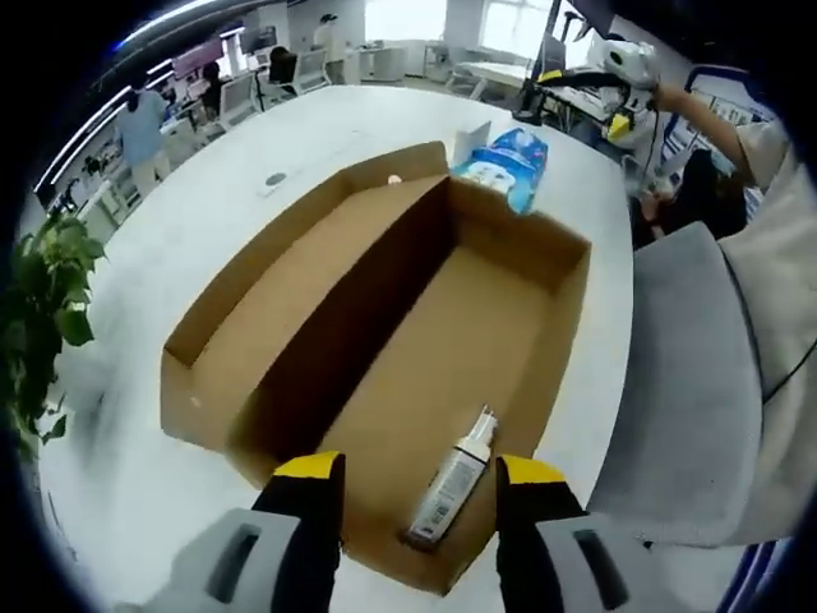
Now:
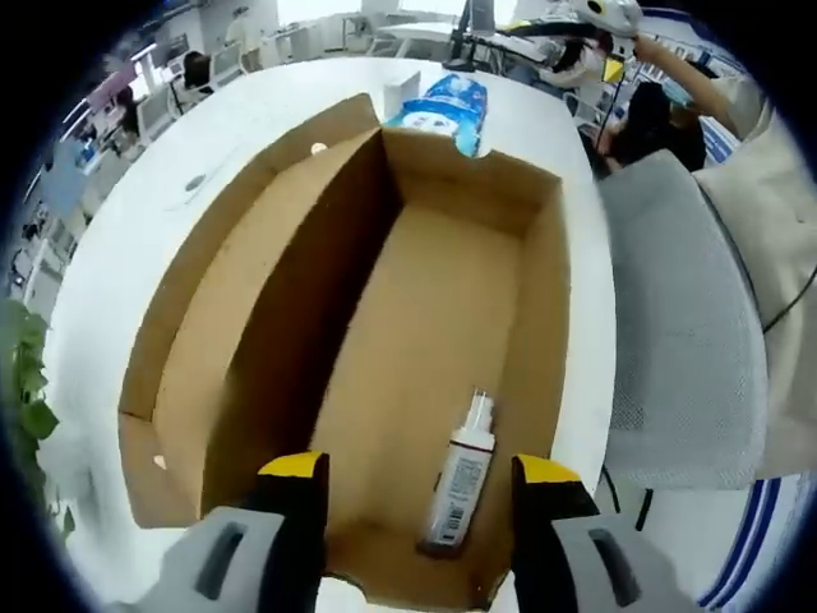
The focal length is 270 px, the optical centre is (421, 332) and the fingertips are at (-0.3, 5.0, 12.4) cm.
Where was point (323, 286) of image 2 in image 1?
[376, 300]
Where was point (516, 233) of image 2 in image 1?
[547, 288]
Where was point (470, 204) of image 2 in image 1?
[513, 256]
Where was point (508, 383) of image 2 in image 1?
[512, 412]
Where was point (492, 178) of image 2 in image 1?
[533, 235]
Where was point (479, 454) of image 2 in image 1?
[475, 462]
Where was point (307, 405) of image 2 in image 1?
[336, 397]
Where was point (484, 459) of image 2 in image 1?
[478, 467]
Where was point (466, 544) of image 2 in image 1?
[444, 540]
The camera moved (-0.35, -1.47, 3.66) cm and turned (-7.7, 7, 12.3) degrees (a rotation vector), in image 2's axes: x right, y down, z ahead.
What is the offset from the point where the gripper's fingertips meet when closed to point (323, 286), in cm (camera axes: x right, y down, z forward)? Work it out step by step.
Same point in image 1: (376, 300)
Lens distortion: too large to triangulate
Depth ≈ 17.5 cm
Right of the camera ≈ -6.7 cm
Down from the camera ≈ -3.1 cm
Offset = (right, down, depth) − fingertips = (-6.7, -3.1, 17.5) − (-0.3, 5.0, 12.4) = (-6.4, -8.1, 5.1) cm
Would closing now pinch that exact spot? no
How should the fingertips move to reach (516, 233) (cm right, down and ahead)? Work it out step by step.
Same point in image 1: (547, 288)
Lens distortion: too large to triangulate
Depth ≈ 24.2 cm
Right of the camera ≈ 9.4 cm
Down from the camera ≈ -9.8 cm
Offset = (right, down, depth) − fingertips = (9.4, -9.8, 24.2) − (-0.3, 5.0, 12.4) = (9.7, -14.8, 11.8) cm
Would closing now pinch that exact spot? no
